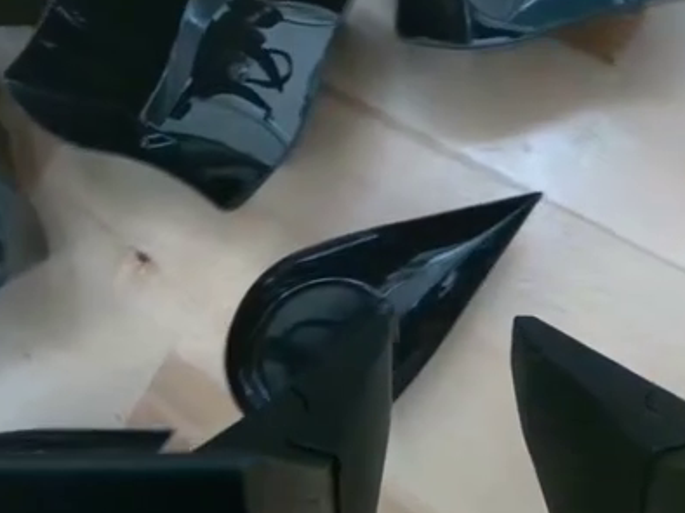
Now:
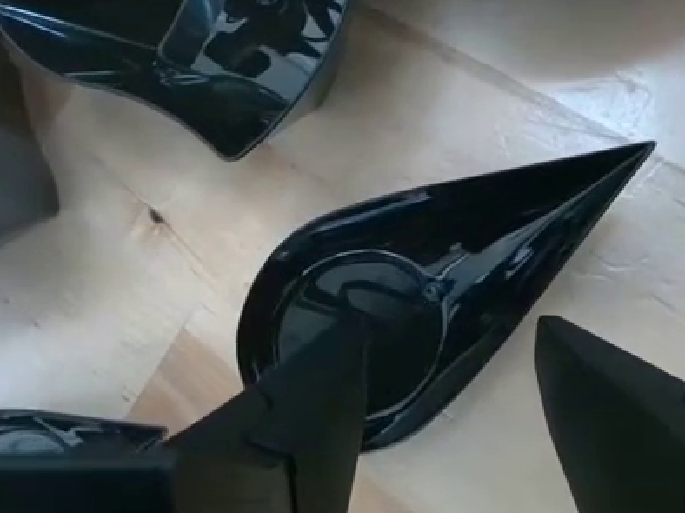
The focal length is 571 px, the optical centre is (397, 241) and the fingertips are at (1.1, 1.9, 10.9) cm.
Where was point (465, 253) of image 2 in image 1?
[406, 277]
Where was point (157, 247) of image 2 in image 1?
[144, 284]
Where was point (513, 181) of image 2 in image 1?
[442, 222]
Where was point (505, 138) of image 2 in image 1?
[434, 187]
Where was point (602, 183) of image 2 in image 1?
[507, 221]
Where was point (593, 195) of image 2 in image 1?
[501, 230]
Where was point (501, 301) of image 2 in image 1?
[438, 313]
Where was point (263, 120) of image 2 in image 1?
[241, 176]
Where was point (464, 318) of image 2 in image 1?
[411, 327]
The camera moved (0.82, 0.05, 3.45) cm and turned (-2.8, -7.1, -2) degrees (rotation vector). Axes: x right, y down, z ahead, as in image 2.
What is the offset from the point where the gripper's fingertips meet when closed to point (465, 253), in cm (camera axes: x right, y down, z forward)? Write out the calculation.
Same point in image 1: (406, 277)
Lens distortion: small, but the parallax is too slight for a reliable depth
Depth by eye ≈ 11.7 cm
Right of the camera = (x - centre x) * depth / focal length = (465 - 397) * 11.7 / 571 = 1.4 cm
Down from the camera = (y - centre y) * depth / focal length = (253 - 241) * 11.7 / 571 = 0.2 cm
Offset = (right, down, depth) - fingertips = (1.4, 0.2, 11.7) - (1.1, 1.9, 10.9) = (0.3, -1.7, 0.8) cm
Would the fingertips close on that exact spot? maybe
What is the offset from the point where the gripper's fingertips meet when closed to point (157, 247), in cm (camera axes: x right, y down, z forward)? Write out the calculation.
Same point in image 1: (144, 284)
Lens distortion: small
Without the rotation = (144, 284) rotated by (2.8, 7.1, 2) degrees = (224, 247)
Shift in x = 224 - 157 = 67 px
Pixels from centre = 224 - 397 = -173 px
Depth = (focal length * move right - pixels from centre * move ahead) / shift = (571 * 0.82 - (-173) * 3.45) / 67 = (468.22 - (-596.85)) / 67 = 1065.07 / 67 = 15.9 cm
Right of the camera = (x - centre x) * depth / focal length = (157 - 397) * 15.9 / 571 = -6.7 cm
Down from the camera = (y - centre y) * depth / focal length = (247 - 241) * 15.9 / 571 = 0.2 cm
Offset = (right, down, depth) - fingertips = (-6.7, 0.2, 15.9) - (1.1, 1.9, 10.9) = (-7.8, -1.7, 5.0) cm
Would the fingertips close on that exact spot? no
